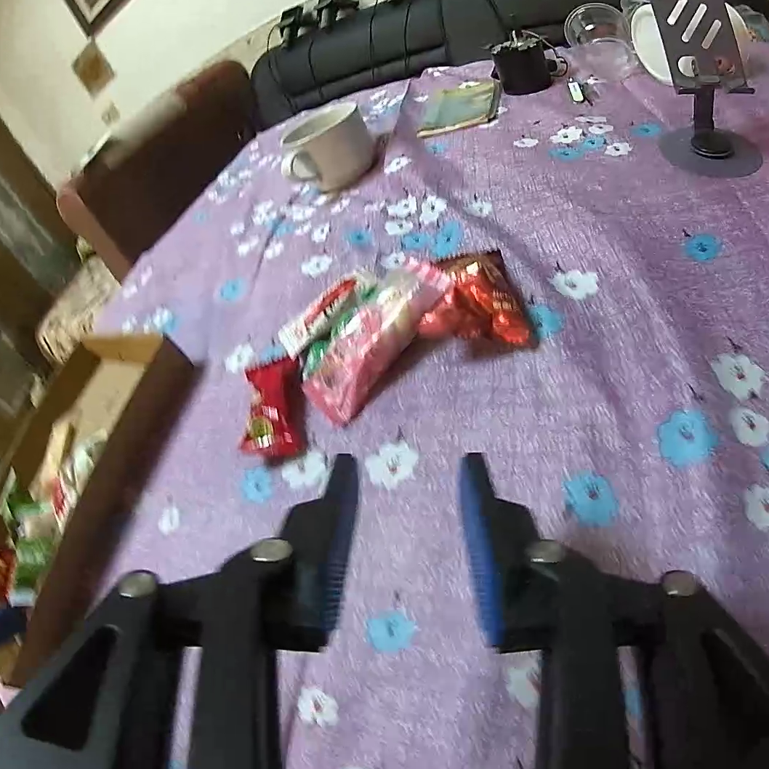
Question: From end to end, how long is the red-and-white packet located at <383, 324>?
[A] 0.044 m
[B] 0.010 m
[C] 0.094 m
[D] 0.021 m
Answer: C

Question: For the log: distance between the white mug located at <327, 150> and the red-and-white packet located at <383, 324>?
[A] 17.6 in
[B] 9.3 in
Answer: B

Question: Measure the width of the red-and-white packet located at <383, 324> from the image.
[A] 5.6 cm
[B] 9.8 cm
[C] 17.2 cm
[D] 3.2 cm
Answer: D

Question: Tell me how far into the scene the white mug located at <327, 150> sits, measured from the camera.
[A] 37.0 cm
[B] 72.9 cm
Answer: A

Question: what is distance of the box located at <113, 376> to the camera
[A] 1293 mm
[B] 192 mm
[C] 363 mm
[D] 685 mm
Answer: C

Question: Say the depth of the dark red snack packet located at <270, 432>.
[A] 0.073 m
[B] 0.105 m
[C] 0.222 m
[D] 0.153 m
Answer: C

